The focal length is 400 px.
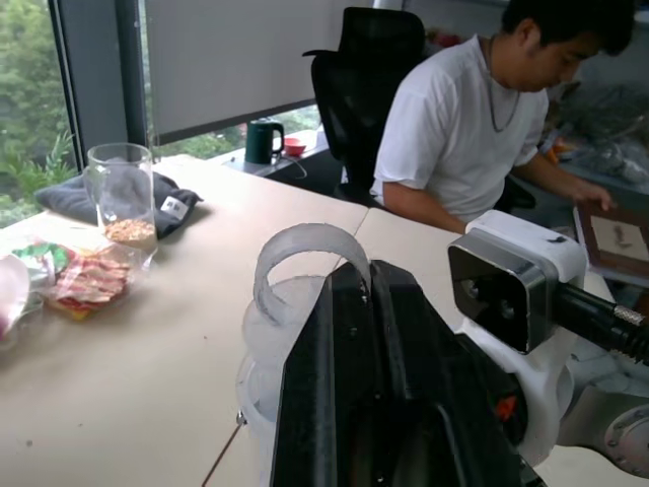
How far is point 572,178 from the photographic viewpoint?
103.6cm

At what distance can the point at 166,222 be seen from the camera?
0.499 metres

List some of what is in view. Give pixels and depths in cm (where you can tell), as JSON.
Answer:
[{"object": "white shirt", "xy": [473, 131], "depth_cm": 89.9}, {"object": "black chair", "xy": [361, 72]}]

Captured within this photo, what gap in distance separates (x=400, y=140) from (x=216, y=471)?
770 mm

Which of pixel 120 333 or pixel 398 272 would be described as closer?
pixel 398 272

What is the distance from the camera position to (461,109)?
2.852 feet

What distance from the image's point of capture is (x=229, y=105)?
40.93 inches

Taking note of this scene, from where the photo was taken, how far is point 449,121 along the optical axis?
2.868 feet

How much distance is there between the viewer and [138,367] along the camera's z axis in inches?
13.24

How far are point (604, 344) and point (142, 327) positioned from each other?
36.3 centimetres

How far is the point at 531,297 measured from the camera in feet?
0.434

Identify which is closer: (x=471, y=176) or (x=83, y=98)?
(x=83, y=98)

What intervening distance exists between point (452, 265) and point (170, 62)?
0.848 meters

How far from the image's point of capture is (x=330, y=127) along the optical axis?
3.704ft

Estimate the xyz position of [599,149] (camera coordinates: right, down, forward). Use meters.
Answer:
(0.882, -0.312, 1.267)

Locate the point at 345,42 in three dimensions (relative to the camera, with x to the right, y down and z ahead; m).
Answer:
(0.054, -0.533, 1.033)

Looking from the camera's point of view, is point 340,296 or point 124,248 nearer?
point 340,296

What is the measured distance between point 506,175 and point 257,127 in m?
0.795
